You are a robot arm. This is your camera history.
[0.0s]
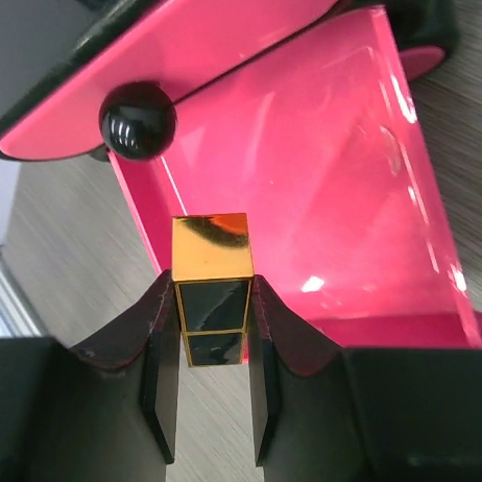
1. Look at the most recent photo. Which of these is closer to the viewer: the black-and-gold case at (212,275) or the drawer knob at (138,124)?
The black-and-gold case is nearer.
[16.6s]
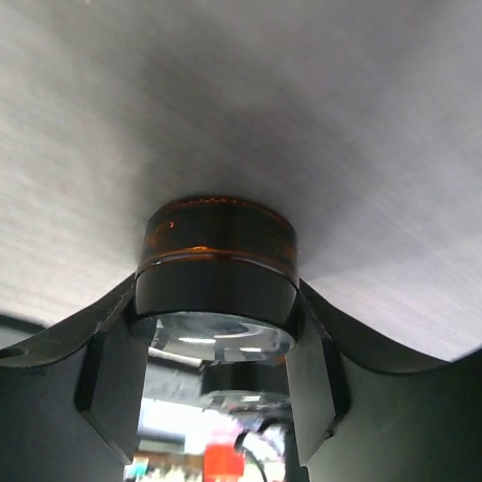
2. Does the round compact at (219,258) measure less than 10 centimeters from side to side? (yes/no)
Yes.
